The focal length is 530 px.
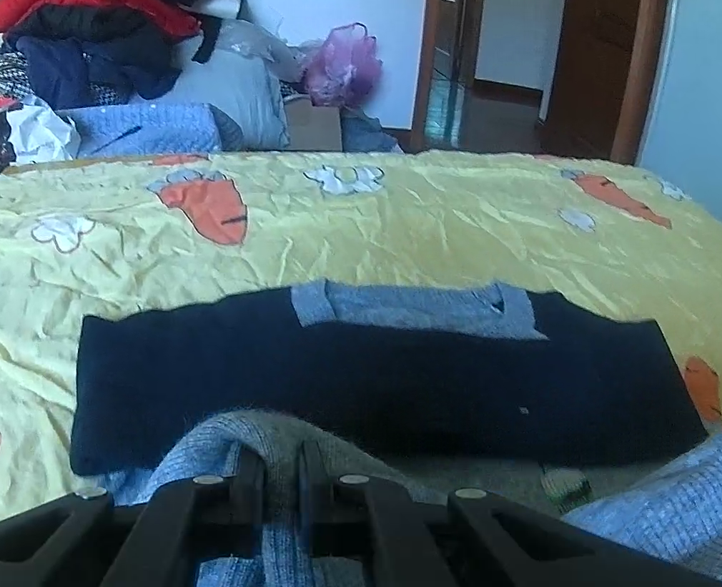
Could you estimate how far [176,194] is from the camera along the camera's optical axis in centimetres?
57.5

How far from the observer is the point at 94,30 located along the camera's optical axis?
1306 millimetres

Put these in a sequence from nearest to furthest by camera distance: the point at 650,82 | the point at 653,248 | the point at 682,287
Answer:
the point at 682,287 < the point at 653,248 < the point at 650,82

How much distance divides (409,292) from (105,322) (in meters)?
0.254

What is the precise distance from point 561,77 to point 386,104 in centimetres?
97.7

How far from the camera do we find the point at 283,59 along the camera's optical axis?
186.6cm

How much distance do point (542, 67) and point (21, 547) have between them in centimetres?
450.7

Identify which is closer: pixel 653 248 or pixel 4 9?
pixel 653 248

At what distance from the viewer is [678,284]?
1.818 feet

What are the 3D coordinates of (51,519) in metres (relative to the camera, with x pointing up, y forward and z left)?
(-0.038, 0.073, 0.051)

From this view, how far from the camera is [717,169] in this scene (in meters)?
1.128

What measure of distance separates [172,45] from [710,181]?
1.706 meters

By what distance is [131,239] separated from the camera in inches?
19.00

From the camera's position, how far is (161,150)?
0.778 m

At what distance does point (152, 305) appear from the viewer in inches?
16.26

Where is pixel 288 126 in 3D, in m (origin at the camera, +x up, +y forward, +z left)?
(0.630, 1.940, 0.260)

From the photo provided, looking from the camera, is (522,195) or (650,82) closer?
(522,195)

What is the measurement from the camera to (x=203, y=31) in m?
1.688

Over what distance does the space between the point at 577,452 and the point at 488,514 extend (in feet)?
0.910

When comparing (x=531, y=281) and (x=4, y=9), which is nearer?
(x=531, y=281)

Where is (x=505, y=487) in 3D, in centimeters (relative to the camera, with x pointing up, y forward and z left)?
(-11.6, 30.6, -9.2)

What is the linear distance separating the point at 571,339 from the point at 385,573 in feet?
1.342

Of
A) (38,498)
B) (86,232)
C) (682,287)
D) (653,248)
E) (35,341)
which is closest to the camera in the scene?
(38,498)
